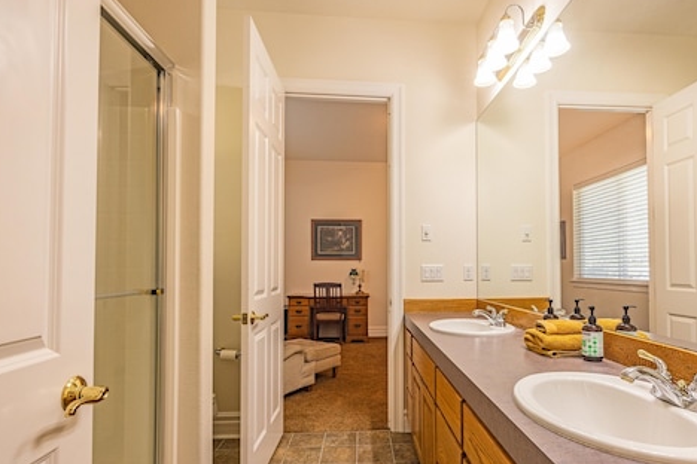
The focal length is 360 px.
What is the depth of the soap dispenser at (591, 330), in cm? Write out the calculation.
Opposite edges: (592, 305), (592, 361)
Real size ~ 18.7 cm
Apparent size = 361 - 305 = 56 px
Depth = focal length * real size / apparent size = 360 * 18.7 / 56 = 120.2 cm
